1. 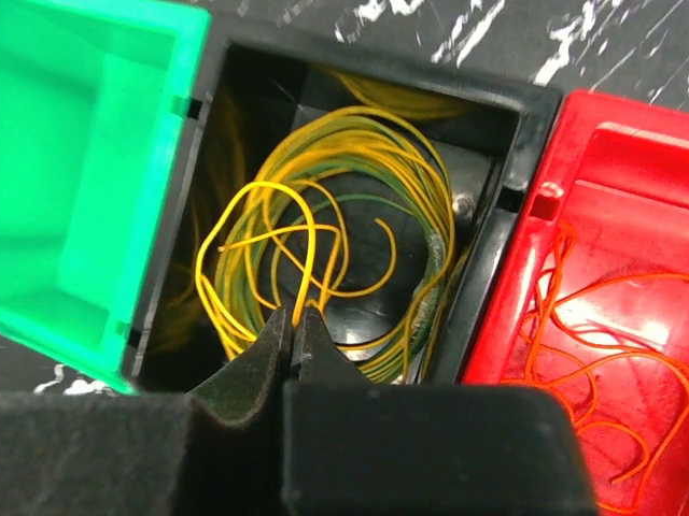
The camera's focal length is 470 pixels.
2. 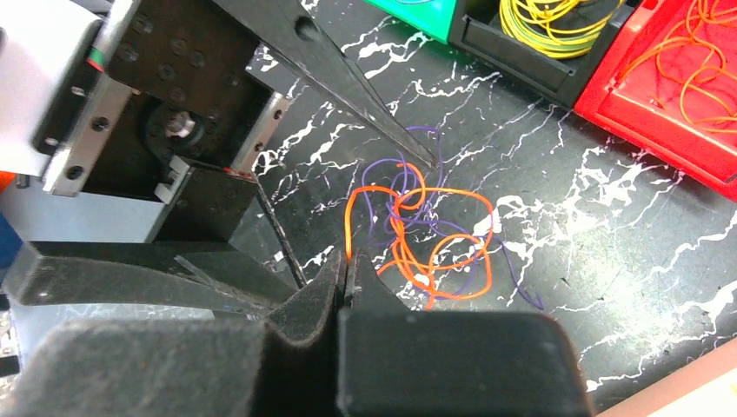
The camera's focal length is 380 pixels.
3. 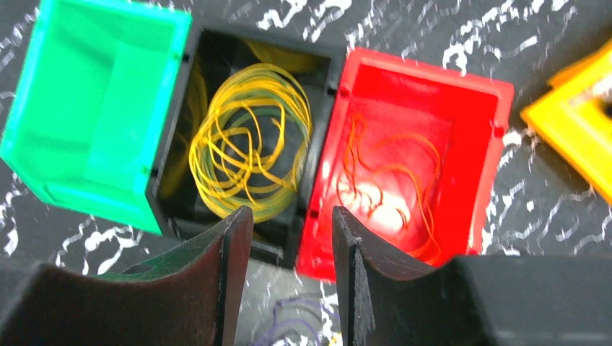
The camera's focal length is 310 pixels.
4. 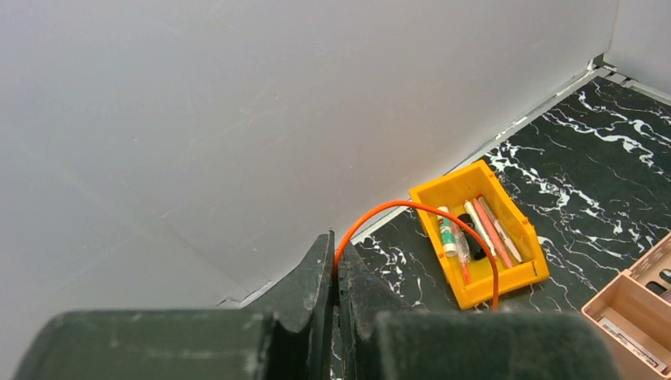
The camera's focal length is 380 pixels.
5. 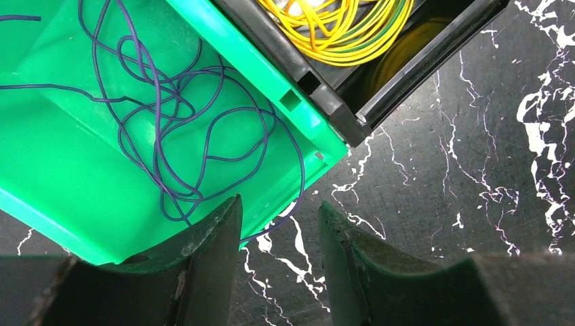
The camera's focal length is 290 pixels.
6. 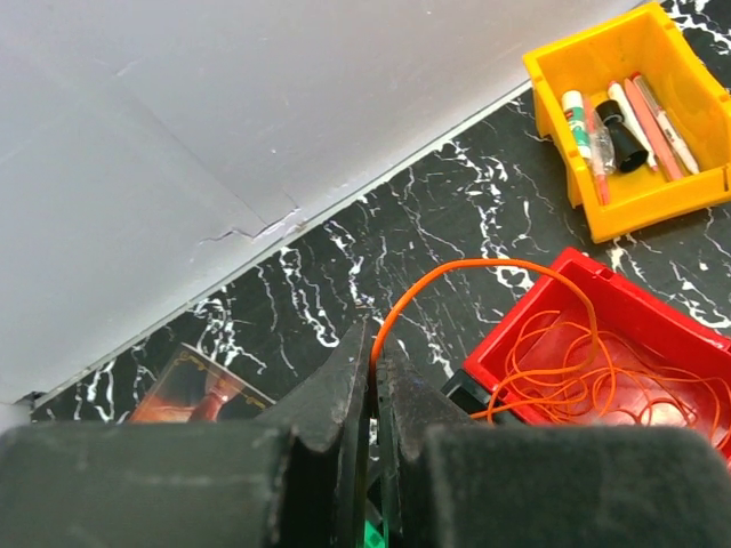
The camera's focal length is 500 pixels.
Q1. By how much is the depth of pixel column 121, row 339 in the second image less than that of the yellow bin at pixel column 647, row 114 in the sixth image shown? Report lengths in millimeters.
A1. 414

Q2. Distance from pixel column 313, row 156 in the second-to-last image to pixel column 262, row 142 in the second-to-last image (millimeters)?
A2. 49

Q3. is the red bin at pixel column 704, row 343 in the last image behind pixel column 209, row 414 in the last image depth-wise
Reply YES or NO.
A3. NO

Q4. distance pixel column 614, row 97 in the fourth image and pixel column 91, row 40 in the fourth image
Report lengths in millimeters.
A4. 751

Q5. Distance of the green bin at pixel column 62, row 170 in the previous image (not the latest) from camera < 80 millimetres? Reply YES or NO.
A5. NO

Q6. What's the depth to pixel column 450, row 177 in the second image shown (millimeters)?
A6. 342

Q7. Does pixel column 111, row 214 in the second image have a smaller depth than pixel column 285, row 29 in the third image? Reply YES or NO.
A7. NO

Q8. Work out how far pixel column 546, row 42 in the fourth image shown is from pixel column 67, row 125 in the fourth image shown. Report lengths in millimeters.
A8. 681

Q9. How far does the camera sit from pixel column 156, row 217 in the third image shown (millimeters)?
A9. 253

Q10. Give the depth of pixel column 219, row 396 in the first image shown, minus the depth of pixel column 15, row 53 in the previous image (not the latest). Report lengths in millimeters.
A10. -86

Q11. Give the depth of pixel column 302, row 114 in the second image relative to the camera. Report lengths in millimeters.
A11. 418

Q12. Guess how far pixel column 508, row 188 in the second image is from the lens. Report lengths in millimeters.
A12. 320

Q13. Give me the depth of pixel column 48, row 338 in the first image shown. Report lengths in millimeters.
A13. 229

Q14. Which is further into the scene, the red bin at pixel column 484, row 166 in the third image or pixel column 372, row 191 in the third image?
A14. pixel column 372, row 191 in the third image

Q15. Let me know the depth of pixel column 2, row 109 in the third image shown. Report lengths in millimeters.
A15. 327

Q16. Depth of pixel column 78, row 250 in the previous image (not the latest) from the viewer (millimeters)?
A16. 131

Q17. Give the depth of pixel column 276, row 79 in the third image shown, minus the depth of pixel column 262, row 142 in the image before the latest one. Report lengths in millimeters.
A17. 89

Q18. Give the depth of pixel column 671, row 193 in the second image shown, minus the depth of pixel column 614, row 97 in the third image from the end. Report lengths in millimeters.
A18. -354

